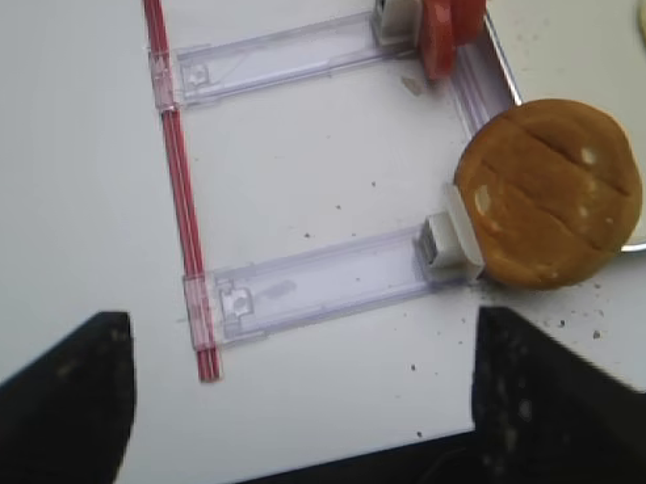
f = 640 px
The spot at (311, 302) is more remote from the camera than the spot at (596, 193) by 5.7 centimeters.
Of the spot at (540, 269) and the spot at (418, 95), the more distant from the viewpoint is the spot at (418, 95).
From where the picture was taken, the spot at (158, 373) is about 32.3 centimeters away.
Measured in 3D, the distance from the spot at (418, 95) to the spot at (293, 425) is 19.0 centimeters.
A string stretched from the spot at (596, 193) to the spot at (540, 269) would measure 4.1 centimeters.
